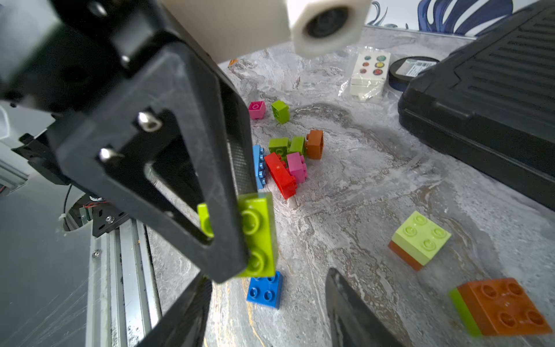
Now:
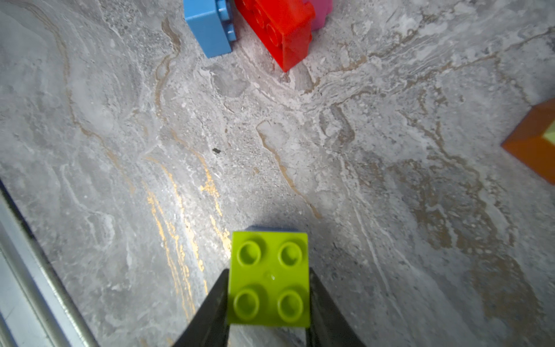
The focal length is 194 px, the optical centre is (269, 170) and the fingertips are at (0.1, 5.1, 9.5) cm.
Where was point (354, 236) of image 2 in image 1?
[309, 286]
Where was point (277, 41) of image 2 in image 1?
[281, 187]
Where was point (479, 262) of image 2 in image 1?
[377, 311]
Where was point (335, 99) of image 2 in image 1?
[306, 214]
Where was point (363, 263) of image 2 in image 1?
[312, 302]
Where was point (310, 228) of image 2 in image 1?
[287, 277]
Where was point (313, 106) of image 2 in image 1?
[296, 216]
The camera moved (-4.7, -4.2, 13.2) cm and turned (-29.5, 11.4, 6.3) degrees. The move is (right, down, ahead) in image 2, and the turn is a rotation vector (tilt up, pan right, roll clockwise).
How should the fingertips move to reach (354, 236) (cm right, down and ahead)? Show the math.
In image 1: (309, 286)
Lens distortion: small
Corrected for the turn = (309, 286) rotated by (29.5, -11.4, -6.3) degrees = (272, 171)
Disparity in x = 272 - 354 = -82 px
Pixels from centre = 272 - 269 = 3 px
Depth = (focal length * move right - pixels from centre * move ahead) / disparity = (194 * (-4.7) - 3 * 13.2) / (-82) = (-911.8 - 39.6) / (-82) = -951.4 / (-82) = 11.6 cm
Right of the camera ≈ 5.1 cm
Down from the camera ≈ 3.7 cm
From the fingertips = (right, down, depth) - fingertips = (5.1, 3.7, 11.6) - (0.1, 5.1, 9.5) = (5.0, -1.4, 2.1) cm
Between the fingers? no
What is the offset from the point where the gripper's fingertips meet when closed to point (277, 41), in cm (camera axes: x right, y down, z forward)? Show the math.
In image 1: (281, 187)
Lens distortion: small, but non-square pixels can throw off triangulation
Depth ≈ 11.4 cm
Right of the camera ≈ 0.5 cm
Down from the camera ≈ -7.0 cm
From the fingertips = (right, down, depth) - fingertips = (0.5, -7.0, 11.4) - (0.1, 5.1, 9.5) = (0.4, -12.1, 1.9) cm
Between the fingers? no
